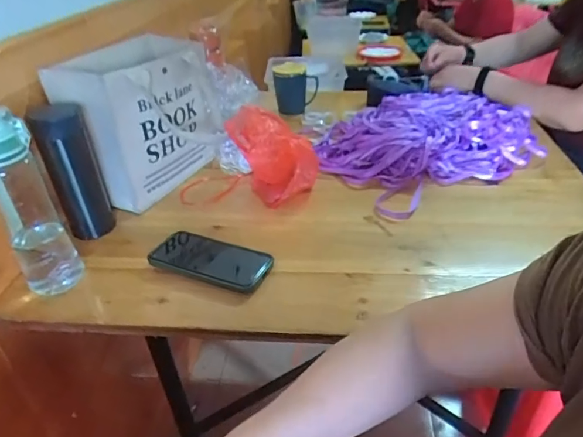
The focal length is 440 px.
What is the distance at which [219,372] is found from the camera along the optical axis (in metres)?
1.343

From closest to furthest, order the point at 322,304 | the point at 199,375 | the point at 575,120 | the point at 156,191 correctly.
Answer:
1. the point at 322,304
2. the point at 156,191
3. the point at 575,120
4. the point at 199,375

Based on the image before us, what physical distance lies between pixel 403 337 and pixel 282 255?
0.953 ft

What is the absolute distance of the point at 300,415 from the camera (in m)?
0.338

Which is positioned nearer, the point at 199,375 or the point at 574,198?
the point at 574,198

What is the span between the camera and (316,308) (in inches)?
21.70

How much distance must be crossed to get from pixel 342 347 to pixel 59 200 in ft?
1.660

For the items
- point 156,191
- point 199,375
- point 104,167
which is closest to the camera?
point 104,167

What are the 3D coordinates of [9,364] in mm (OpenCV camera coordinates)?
(-385, 200, 627)

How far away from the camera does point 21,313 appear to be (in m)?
0.577

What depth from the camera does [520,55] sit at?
4.545 ft

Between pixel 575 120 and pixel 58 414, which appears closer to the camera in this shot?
pixel 58 414

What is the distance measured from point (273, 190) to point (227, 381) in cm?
80.8

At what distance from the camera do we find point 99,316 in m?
0.562

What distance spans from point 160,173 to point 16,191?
245mm

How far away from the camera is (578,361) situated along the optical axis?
0.819 ft

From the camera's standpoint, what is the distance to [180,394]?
0.996 metres

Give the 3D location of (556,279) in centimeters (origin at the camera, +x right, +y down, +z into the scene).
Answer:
(16.5, 3.8, 27.0)

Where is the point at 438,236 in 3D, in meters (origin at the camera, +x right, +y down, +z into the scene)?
(0.220, 0.028, 0.653)

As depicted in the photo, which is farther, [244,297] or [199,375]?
[199,375]

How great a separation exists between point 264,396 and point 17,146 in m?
0.892

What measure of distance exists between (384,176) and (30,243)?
553 millimetres

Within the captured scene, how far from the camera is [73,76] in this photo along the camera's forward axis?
0.653 m
